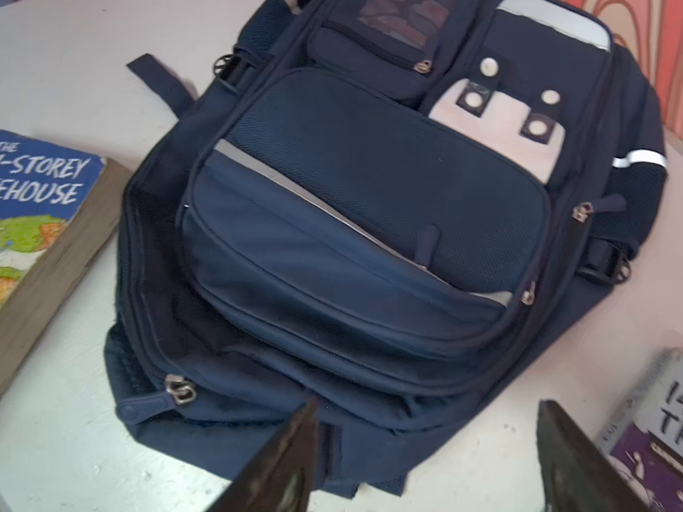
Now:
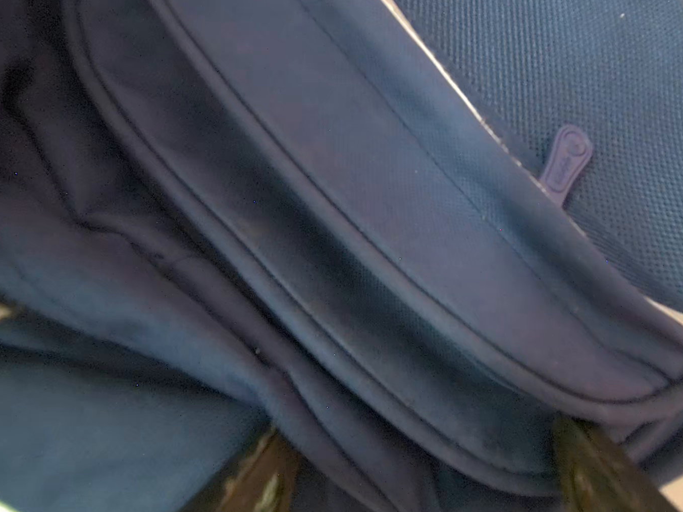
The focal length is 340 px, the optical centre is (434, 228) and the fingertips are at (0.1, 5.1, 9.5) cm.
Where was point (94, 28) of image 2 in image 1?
[195, 267]
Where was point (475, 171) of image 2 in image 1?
[382, 266]
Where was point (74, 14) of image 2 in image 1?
[185, 265]
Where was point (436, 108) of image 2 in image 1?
[358, 246]
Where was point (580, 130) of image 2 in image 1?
[431, 226]
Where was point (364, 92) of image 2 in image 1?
[324, 250]
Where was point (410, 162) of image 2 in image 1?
[353, 272]
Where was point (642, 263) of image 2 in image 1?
[471, 278]
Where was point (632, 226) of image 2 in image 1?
[464, 262]
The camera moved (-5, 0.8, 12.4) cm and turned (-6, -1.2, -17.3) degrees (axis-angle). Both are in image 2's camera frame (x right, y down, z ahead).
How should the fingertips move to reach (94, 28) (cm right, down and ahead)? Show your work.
Match in image 1: (195, 267)
Lens distortion: small, but non-square pixels can throw off triangulation
Estimated depth ≈ 8.4 cm
Right of the camera ≈ -8.5 cm
Down from the camera ≈ -4.6 cm
From the fingertips = (right, down, depth) - fingertips = (-8.5, -4.6, 8.4) - (0.1, 5.1, 9.5) = (-8.6, -9.7, -1.1) cm
Between the fingers? no
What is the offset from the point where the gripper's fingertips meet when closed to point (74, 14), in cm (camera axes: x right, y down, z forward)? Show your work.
Match in image 1: (185, 265)
Lens distortion: small, but non-square pixels can throw off triangulation
Estimated depth ≈ 8.4 cm
Right of the camera ≈ -8.9 cm
Down from the camera ≈ -4.9 cm
From the fingertips = (right, down, depth) - fingertips = (-8.9, -4.9, 8.4) - (0.1, 5.1, 9.5) = (-9.0, -10.0, -1.1) cm
Between the fingers? no
